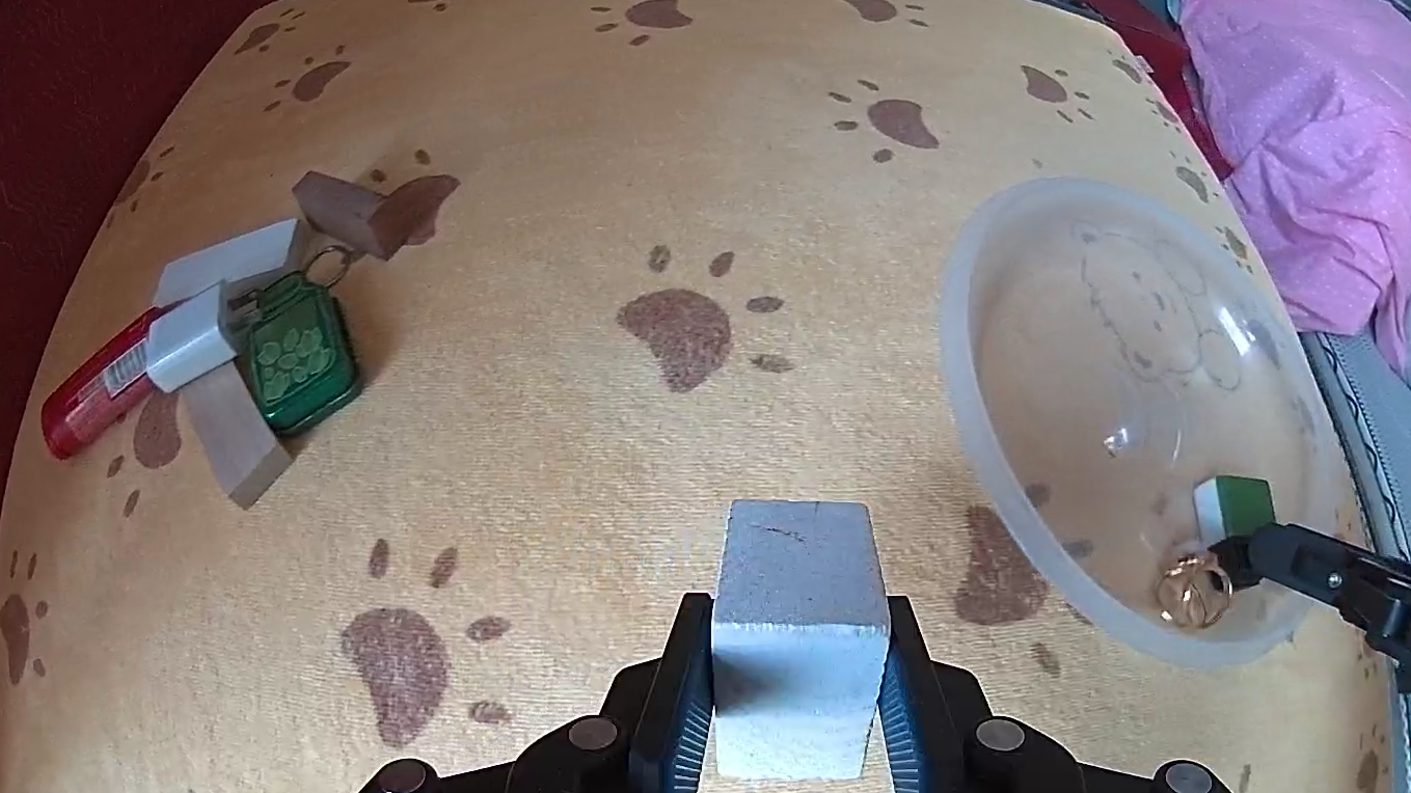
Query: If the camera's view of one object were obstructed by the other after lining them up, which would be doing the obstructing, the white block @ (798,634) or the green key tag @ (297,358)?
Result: The white block
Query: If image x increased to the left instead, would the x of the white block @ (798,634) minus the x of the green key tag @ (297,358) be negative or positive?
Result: Negative
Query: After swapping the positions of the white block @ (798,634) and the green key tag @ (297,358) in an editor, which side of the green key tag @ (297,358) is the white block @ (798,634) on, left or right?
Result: Left
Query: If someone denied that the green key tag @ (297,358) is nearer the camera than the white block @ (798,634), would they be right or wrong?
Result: Right
